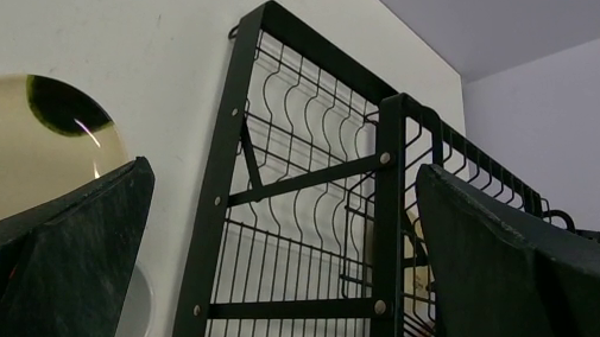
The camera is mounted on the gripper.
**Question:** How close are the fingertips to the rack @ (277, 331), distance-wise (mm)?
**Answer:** 422 mm

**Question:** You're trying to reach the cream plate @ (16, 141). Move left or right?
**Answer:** left

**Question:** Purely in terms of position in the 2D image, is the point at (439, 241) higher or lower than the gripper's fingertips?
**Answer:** lower

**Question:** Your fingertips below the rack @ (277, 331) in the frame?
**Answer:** no

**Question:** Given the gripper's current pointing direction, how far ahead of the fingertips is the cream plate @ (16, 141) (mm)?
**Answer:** 134 mm

